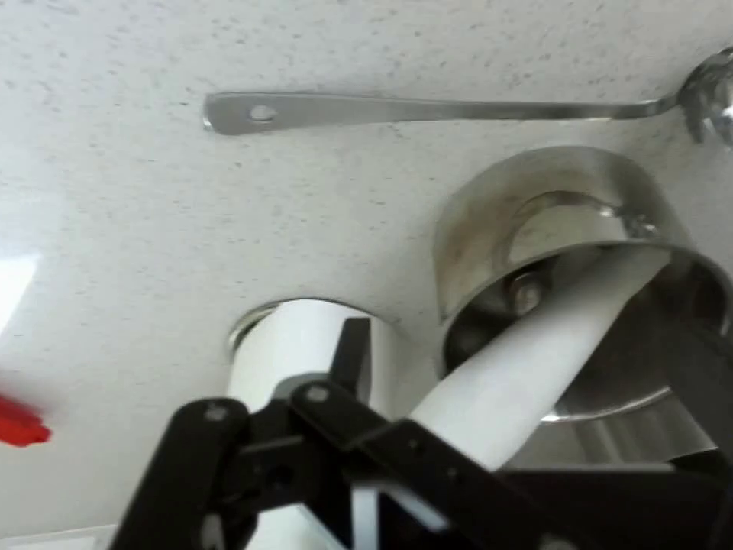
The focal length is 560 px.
How much farther into the scene does the spot at pixel x=606, y=428 lie than the pasta server near x=448, y=110?
A: 3 inches
B: 2 inches
C: 5 inches
A: 3 inches
Compare the depth of the spot at pixel x=40, y=322 and the spot at pixel x=495, y=313; which is closer to the camera?
A: the spot at pixel x=495, y=313
B: the spot at pixel x=40, y=322
A: the spot at pixel x=495, y=313
What distance separates the spot at pixel x=33, y=281 from the camera?
A: 17 inches
B: 9 inches
A: 17 inches
